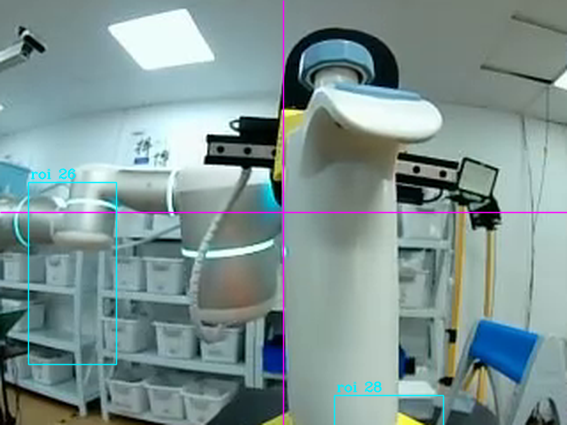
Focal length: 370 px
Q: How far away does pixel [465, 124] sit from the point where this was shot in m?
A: 2.77
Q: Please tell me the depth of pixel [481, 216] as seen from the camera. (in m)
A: 2.23
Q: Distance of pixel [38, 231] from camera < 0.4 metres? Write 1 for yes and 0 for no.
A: 0
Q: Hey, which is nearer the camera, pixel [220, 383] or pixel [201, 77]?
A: pixel [220, 383]
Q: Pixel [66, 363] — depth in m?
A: 2.69
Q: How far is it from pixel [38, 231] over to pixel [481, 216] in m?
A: 2.39
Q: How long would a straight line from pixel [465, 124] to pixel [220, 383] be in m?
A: 2.75
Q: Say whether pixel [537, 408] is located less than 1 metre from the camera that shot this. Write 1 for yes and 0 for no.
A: 0
